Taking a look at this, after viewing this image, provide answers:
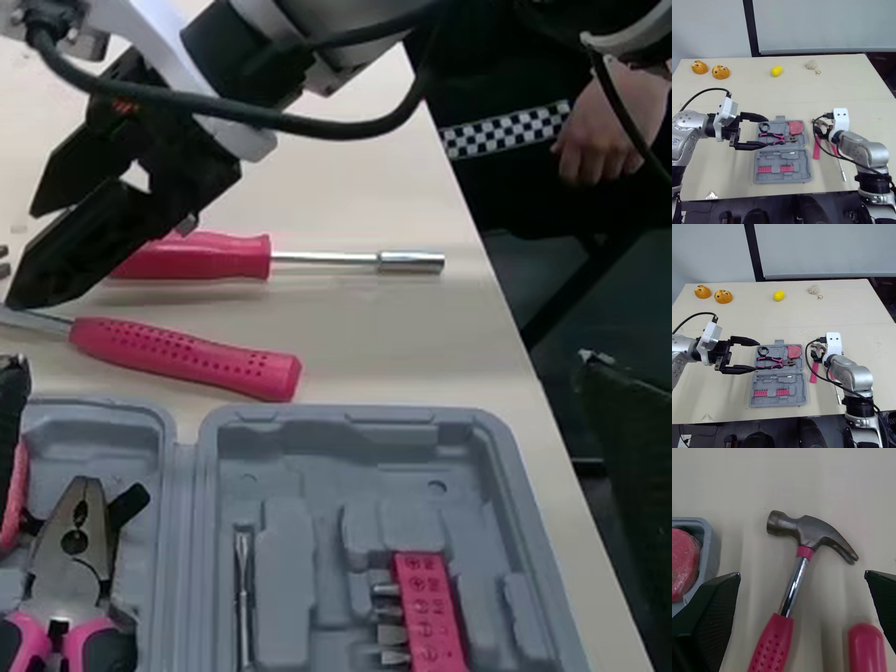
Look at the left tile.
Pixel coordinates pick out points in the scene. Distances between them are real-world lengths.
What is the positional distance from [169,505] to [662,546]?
20.8 cm

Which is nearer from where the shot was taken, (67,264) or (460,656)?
(460,656)

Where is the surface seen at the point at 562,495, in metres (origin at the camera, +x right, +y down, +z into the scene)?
(0.082, 0.058, 0.313)

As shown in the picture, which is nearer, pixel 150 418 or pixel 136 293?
pixel 150 418

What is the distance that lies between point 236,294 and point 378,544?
15.0 cm

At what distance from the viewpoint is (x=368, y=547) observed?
0.270 m

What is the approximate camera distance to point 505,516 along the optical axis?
0.946 ft

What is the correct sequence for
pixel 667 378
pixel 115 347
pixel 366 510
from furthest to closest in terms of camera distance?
pixel 115 347, pixel 366 510, pixel 667 378

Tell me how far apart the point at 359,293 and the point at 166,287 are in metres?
0.091

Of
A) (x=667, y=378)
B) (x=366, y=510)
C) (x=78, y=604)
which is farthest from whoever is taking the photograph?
(x=366, y=510)

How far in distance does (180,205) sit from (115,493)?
11.3cm

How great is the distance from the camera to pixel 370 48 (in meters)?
0.294

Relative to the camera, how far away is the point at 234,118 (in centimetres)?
26.7

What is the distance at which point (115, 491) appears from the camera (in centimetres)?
28.3

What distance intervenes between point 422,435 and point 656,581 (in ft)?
0.720

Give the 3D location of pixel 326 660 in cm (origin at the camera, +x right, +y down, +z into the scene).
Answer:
(-0.3, 9.6, 24.8)

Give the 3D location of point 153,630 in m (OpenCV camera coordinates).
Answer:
(-0.055, 0.088, 0.242)

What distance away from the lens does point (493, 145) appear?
95.7 cm

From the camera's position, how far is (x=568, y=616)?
260 millimetres

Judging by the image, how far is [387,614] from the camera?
0.850ft

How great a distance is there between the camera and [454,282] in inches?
15.76

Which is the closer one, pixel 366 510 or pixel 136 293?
pixel 366 510

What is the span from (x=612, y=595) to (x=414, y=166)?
0.266m
